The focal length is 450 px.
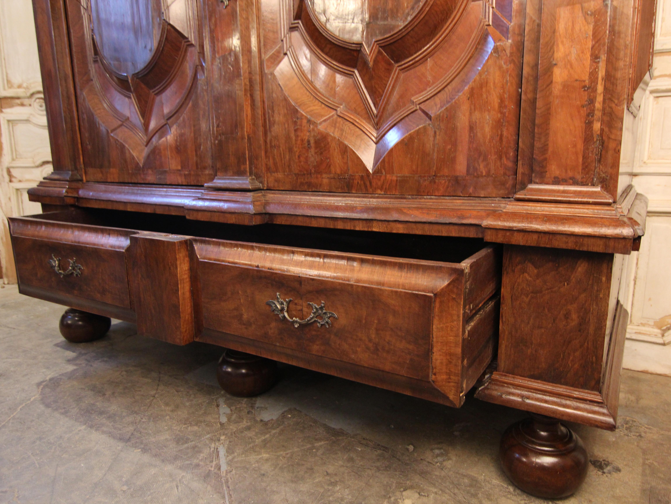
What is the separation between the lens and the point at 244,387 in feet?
3.52

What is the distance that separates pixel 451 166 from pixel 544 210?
190mm

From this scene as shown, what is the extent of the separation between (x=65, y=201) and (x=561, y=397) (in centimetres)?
148

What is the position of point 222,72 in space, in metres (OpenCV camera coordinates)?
(-0.26, -0.41, 1.03)

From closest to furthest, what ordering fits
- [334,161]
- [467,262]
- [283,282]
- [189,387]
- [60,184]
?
[467,262] < [283,282] < [334,161] < [189,387] < [60,184]

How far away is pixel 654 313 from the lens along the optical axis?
1.27 metres

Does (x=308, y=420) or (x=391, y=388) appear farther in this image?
(x=308, y=420)

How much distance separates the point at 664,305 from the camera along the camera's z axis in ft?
4.10

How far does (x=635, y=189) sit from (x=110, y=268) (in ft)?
4.46

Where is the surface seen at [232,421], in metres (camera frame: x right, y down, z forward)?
(-0.23, 0.38, 1.00)

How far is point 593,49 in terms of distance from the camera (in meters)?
0.67

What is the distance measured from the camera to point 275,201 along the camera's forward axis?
1013mm

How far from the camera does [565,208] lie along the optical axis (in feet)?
2.29

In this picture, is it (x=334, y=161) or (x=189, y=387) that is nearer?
(x=334, y=161)

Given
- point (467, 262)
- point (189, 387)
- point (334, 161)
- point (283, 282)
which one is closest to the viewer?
point (467, 262)

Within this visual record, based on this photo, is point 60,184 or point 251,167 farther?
point 60,184

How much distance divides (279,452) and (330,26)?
2.81 ft

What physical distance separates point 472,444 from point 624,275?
0.69m

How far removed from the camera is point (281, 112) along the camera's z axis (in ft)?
3.26

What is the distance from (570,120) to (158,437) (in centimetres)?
99

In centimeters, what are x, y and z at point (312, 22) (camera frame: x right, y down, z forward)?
(-5, -47, 92)

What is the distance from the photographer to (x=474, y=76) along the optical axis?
0.78 meters

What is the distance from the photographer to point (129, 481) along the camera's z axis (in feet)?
2.69
